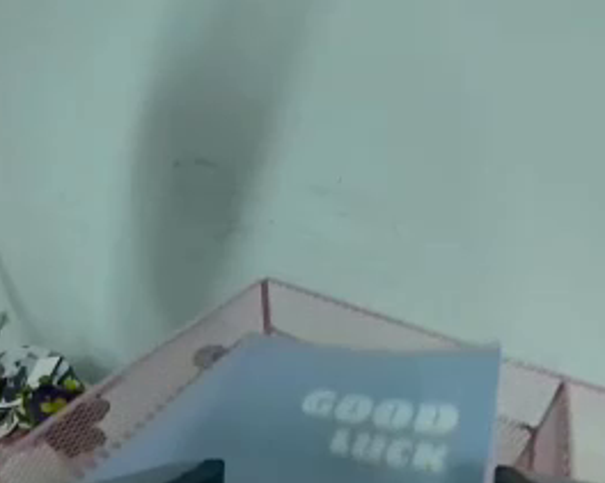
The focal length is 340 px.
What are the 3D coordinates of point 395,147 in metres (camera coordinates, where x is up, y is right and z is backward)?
(0.118, 0.112, -0.418)

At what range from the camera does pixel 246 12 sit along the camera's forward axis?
1.533ft

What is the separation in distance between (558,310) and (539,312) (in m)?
0.023

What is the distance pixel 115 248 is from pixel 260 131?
1.441 feet

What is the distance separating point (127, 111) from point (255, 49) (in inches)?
11.85

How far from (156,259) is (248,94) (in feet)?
1.172

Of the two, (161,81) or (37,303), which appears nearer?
(161,81)

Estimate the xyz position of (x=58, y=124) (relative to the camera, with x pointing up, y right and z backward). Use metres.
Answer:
(0.290, -0.577, -0.750)

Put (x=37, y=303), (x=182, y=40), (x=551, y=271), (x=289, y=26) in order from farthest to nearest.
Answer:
(x=37, y=303) > (x=182, y=40) > (x=289, y=26) > (x=551, y=271)

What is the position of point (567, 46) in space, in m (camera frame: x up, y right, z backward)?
(0.217, 0.264, -0.284)

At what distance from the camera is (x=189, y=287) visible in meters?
0.641

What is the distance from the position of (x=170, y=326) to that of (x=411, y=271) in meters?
0.510

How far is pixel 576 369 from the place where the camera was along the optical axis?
0.341m

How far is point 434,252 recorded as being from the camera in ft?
1.386

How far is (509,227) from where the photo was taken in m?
0.367

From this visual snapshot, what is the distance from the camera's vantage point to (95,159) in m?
0.708

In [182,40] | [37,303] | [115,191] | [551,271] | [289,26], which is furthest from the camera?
[37,303]

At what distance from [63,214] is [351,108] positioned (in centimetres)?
75.9

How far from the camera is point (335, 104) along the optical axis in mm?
443

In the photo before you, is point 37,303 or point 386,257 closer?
point 386,257

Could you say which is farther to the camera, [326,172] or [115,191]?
[115,191]

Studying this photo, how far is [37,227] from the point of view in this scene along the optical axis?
0.892 m

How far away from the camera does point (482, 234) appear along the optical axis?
387mm
